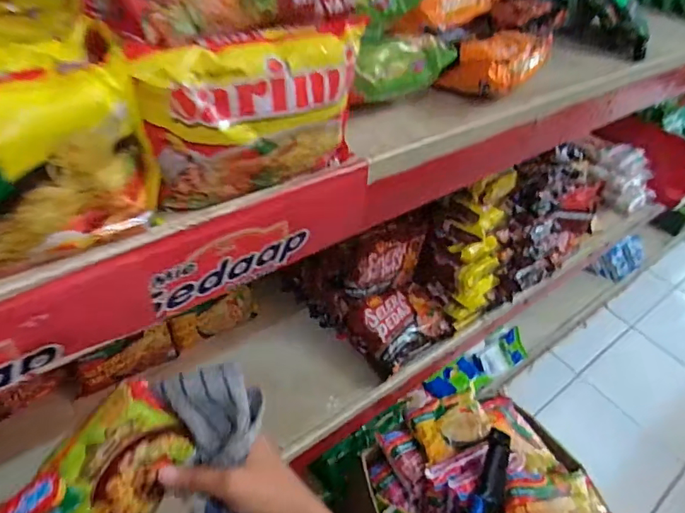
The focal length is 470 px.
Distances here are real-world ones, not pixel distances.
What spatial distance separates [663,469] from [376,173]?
4.633 feet

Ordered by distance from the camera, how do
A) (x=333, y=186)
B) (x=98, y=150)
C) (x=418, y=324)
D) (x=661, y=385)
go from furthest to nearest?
(x=661, y=385)
(x=418, y=324)
(x=333, y=186)
(x=98, y=150)

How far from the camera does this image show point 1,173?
0.598 ft

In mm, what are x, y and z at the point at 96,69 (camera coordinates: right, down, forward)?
(-101, -77, 195)

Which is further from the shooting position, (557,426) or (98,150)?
(557,426)

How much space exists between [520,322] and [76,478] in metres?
1.29

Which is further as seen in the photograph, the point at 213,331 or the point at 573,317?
the point at 573,317

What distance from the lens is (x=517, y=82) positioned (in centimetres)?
44.1

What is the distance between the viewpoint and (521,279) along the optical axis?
2.570 feet

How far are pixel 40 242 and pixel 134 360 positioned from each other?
462mm

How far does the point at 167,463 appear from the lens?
37.1cm

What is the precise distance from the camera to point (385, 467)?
75.5 centimetres

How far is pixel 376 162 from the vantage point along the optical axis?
0.34 metres

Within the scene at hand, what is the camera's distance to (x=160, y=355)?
657mm

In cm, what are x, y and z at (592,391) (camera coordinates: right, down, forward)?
(72.4, 39.1, 137.4)

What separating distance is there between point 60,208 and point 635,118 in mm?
1341

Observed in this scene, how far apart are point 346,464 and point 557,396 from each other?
0.84 m

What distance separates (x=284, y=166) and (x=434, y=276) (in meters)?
0.49

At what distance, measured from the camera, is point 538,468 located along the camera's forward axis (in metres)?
0.75

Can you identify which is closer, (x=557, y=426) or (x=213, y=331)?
(x=213, y=331)

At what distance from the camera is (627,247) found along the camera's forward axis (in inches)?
60.11

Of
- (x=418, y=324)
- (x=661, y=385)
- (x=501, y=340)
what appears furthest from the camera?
(x=661, y=385)

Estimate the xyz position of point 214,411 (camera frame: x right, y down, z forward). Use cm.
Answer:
(-10.2, 12.3, 37.9)
